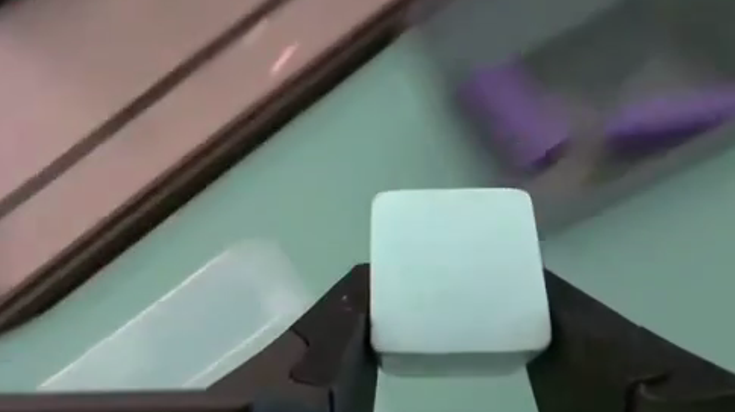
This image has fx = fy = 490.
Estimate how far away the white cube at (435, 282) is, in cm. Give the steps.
Actual size ≈ 3.0 cm
Edge pixels: (372, 284), (543, 279)
Size in the image = √((543 - 372)² + (284 - 279)²) = 171 px
Distance from the camera = focal length · actual size / size in the image = 490 · 3.0 / 171 = 8.6 cm
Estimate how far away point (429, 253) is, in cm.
8.7
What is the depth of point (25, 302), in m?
0.33
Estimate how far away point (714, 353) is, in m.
0.25
